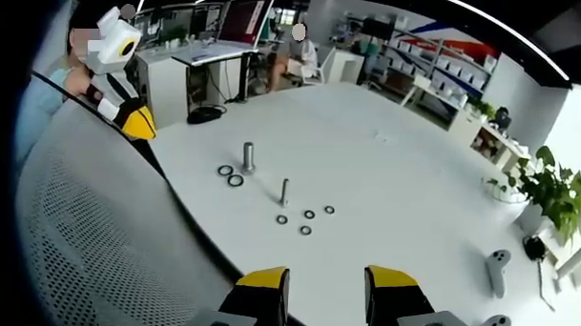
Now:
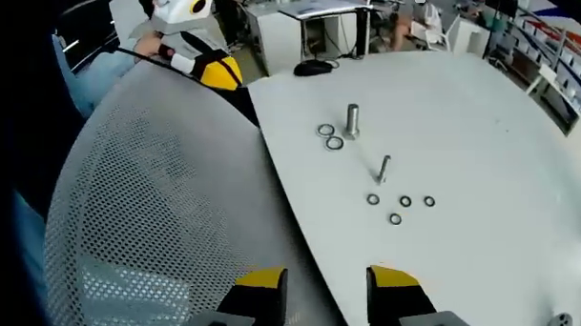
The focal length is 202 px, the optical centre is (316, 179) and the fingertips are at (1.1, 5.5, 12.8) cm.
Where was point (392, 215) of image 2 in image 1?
[302, 227]
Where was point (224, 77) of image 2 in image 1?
[143, 127]
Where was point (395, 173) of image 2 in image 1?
[294, 194]
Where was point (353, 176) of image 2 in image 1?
[258, 205]
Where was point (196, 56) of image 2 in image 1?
[120, 103]
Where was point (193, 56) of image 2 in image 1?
[118, 103]
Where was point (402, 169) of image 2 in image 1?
[299, 190]
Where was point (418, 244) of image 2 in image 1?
[332, 245]
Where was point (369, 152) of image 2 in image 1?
[268, 182]
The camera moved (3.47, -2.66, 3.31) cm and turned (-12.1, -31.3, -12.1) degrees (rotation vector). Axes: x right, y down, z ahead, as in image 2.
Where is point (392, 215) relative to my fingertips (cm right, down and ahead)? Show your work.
In image 1: (302, 227)
Lens distortion: too large to triangulate
Depth by eye ≈ 27.5 cm
Right of the camera ≈ 11.0 cm
Down from the camera ≈ 5.3 cm
Offset = (right, down, depth) - fingertips = (11.0, 5.3, 27.5) - (1.1, 5.5, 12.8) = (9.9, -0.2, 14.7) cm
Between the fingers? no
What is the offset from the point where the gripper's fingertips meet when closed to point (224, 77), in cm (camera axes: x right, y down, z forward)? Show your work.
In image 1: (143, 127)
Lens distortion: too large to triangulate
Depth by eye ≈ 20.7 cm
Right of the camera ≈ -11.3 cm
Down from the camera ≈ -12.5 cm
Offset = (right, down, depth) - fingertips = (-11.3, -12.5, 20.7) - (1.1, 5.5, 12.8) = (-12.4, -18.0, 7.9) cm
Between the fingers? no
